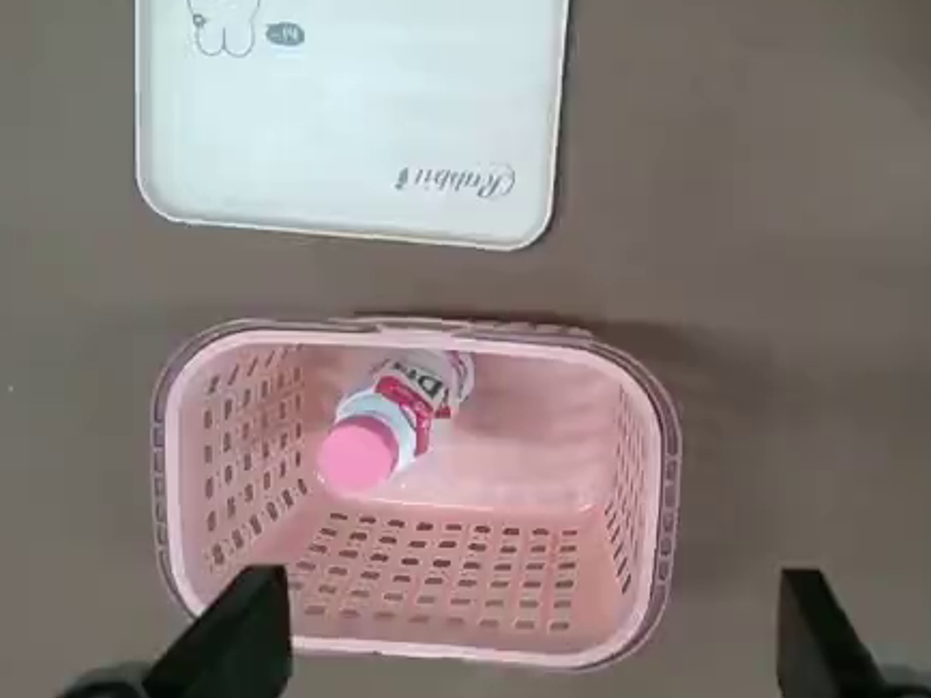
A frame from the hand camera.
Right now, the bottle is 301mm from the gripper tips.
